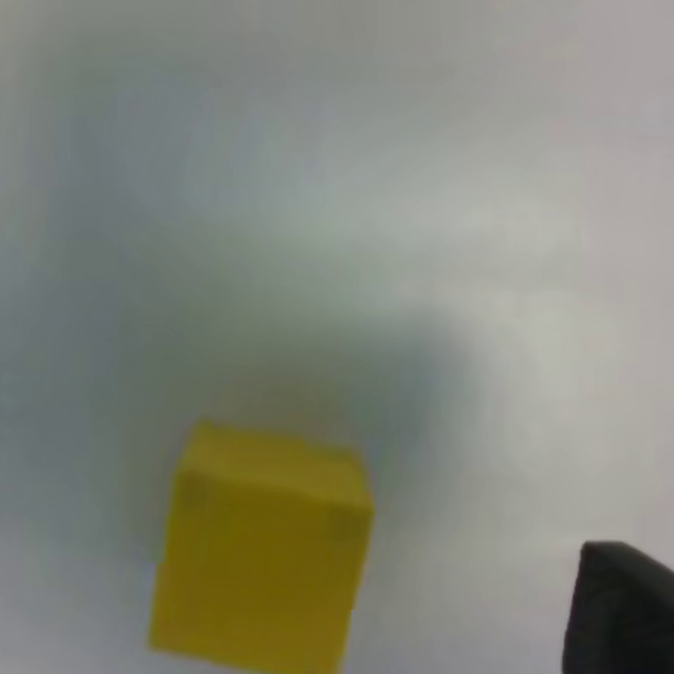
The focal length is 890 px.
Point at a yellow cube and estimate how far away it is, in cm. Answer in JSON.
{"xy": [267, 531], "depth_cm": 18.1}
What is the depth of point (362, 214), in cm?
20.1
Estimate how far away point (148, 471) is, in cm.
21.7
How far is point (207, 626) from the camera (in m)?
0.185
